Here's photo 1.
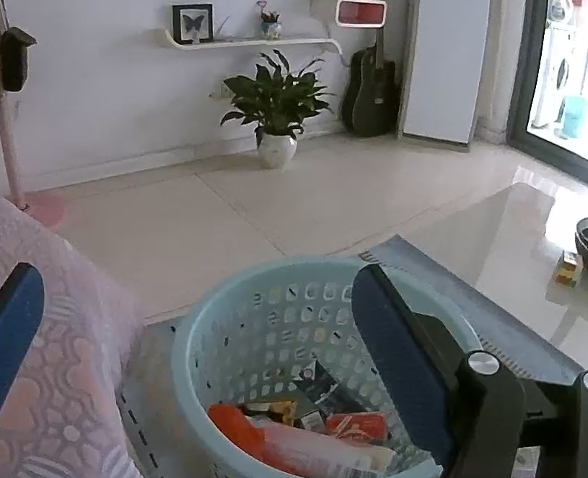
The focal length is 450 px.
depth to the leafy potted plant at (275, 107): 1.94 metres
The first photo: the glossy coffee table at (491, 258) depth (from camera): 0.95 metres
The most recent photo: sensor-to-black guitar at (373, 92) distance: 2.51 metres
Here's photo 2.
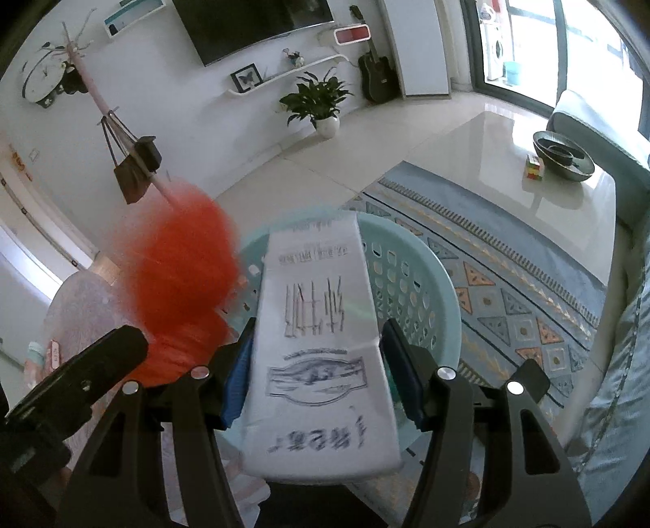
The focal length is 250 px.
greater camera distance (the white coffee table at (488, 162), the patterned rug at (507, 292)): the white coffee table
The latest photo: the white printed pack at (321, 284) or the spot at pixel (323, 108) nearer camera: the white printed pack at (321, 284)
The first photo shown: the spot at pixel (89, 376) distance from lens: 0.22 metres
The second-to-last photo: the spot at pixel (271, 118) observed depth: 1.96 metres
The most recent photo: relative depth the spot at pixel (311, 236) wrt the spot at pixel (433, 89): -1.63 metres
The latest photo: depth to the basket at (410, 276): 0.24 metres
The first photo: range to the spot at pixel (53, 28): 1.39 metres
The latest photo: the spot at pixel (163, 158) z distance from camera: 1.28 metres
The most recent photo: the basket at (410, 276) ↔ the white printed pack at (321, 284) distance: 0.15 metres
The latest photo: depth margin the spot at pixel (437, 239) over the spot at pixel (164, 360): 0.40 metres
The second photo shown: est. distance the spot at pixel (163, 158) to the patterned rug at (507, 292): 1.83 metres
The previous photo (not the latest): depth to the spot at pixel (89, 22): 1.46 metres
